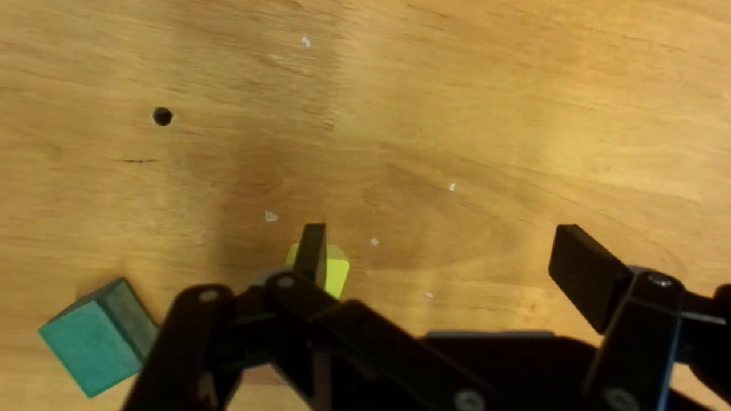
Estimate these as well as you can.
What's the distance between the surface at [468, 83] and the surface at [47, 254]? distance from the surface at [468, 83] to the surface at [47, 254] is roughly 250 mm
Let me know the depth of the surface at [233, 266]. The depth of the surface at [233, 266] is 236 mm.
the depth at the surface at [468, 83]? By my estimate, the surface at [468, 83] is 253 mm from the camera.
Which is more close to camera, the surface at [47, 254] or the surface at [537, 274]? Of the surface at [537, 274] and the surface at [47, 254], the one nearer the lens is the surface at [47, 254].
